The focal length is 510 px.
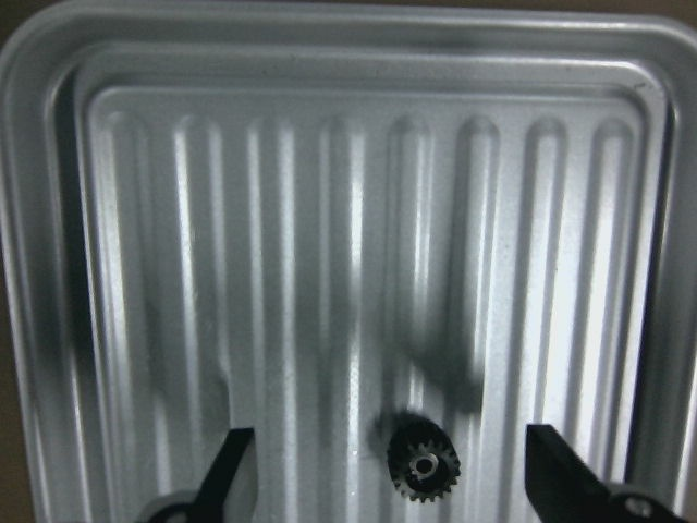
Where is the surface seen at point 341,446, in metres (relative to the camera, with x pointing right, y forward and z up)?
(-0.003, 0.164, -0.060)

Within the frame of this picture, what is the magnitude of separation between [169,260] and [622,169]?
5.47 inches

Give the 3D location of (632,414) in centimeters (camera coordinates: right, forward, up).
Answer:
(9.4, 16.9, -5.1)

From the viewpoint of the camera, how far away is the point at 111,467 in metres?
0.161

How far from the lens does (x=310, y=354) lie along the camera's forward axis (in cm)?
15.8

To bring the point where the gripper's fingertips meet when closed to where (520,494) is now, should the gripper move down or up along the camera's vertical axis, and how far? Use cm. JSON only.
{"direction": "down", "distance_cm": 2.1}

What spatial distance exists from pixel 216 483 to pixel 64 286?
0.076 m

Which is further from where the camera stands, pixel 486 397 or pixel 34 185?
pixel 486 397

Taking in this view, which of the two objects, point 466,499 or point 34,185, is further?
point 466,499

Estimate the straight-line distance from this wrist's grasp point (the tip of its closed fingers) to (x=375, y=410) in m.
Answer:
0.011

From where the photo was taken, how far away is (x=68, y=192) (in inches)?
5.69

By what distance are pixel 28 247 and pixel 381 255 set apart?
0.333ft

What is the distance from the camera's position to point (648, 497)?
10.5cm

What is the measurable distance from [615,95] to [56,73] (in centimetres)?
15.7

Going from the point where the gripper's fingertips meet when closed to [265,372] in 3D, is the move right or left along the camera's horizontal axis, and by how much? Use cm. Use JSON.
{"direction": "left", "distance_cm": 3.8}

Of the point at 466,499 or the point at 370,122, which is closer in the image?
the point at 370,122

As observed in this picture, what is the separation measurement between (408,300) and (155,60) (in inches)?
3.93

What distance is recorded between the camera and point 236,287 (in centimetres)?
15.2

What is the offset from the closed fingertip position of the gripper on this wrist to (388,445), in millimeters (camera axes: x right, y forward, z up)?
(0, 5, -2)

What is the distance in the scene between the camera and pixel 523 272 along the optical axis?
157mm

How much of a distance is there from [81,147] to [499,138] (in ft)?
0.394

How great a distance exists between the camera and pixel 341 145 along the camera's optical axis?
0.481ft

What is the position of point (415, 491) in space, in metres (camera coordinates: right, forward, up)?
(0.020, 0.154, -0.070)

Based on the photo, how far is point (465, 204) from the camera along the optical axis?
0.152 metres

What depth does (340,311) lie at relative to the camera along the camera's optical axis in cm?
15.6
